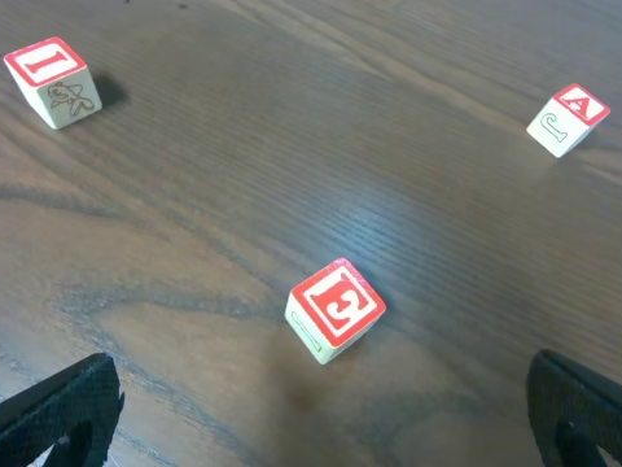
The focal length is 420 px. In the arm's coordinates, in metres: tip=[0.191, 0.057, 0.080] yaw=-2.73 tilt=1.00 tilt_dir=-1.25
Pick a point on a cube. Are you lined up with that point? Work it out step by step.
Cube: pixel (48, 69)
Where the gripper would land, going straight down: (283, 435)
Gap right in the image ≈ -0.130 m
Gap up in the image ≈ 0.162 m
Image right, in the arm's axes = (cos(yaw), sin(yaw)) = (cos(-2.73), sin(-2.73)) = (-0.916, -0.400)
Image up, in the arm's axes = (-sin(yaw), cos(yaw)) = (0.400, -0.916)
Move = gap right * image right + gap up * image up = -0.130 * (-0.916, -0.400) + 0.162 * (0.400, -0.916) = (0.184, -0.096) m
New position = tip + move = (0.191, 0.057) + (0.184, -0.096) = (0.375, -0.039) m
Distance to move = sqrt(0.184^2 + (-0.096)^2) = 0.208 m
Lined up (within 0.02 m)? 0.208 >= 0.02, so no
